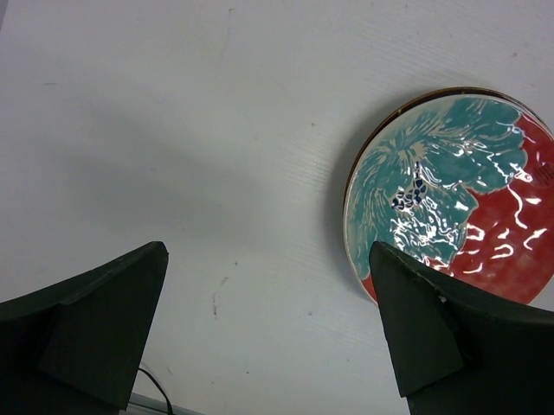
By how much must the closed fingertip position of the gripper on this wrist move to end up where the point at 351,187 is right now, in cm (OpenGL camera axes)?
(6.7, 3.8, -13.7)

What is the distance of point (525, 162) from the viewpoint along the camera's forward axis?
0.993 feet

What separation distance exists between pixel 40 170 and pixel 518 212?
44.6cm

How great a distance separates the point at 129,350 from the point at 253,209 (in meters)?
0.219

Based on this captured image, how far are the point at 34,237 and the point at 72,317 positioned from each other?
11.74 inches

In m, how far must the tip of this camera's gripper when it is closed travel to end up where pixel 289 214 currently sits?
0.179

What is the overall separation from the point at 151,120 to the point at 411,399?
294 mm

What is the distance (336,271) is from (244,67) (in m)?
0.213

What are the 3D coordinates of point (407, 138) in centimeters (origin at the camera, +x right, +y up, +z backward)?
(11.1, 6.4, -29.3)

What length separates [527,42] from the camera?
31.3 centimetres

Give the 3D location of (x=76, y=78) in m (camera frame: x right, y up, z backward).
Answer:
(-0.181, 0.120, -0.299)

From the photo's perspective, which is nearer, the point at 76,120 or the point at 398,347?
the point at 398,347

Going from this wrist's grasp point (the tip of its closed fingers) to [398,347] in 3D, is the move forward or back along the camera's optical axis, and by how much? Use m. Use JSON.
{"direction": "back", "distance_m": 0.035}

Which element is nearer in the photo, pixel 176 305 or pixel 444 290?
pixel 444 290

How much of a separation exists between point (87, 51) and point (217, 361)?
0.320m

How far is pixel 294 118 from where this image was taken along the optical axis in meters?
0.314

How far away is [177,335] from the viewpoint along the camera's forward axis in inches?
13.44

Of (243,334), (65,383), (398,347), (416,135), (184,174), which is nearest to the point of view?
(65,383)

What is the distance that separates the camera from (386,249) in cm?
13.0

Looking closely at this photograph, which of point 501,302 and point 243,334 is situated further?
point 243,334

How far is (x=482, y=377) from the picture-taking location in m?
0.068

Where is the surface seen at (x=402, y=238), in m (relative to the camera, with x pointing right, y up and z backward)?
(0.113, -0.024, -0.312)

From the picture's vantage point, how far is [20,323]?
66mm

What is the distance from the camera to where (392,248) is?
13.2 centimetres

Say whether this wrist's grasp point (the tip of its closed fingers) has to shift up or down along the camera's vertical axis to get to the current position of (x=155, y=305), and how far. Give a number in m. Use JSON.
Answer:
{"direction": "down", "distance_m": 0.022}

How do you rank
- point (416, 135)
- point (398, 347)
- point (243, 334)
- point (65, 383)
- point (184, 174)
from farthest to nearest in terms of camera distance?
1. point (243, 334)
2. point (184, 174)
3. point (416, 135)
4. point (398, 347)
5. point (65, 383)

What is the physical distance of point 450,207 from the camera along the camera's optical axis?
1.025 ft
